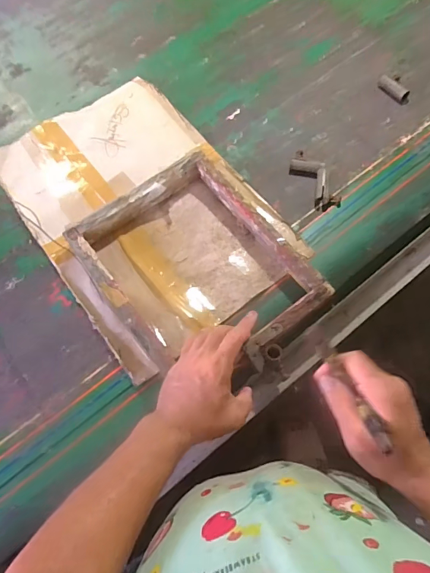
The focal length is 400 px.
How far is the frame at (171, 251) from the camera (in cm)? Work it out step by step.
Endpoints: (128, 192), (262, 370)
Physical size ≈ 34.3 cm
Size in pixels = sqrt((262 - 128)^2 + (370 - 192)^2) = 223 px
Distance = focal length * physical size / size in pixels = 400 * 34.3 / 223 = 61.5 cm
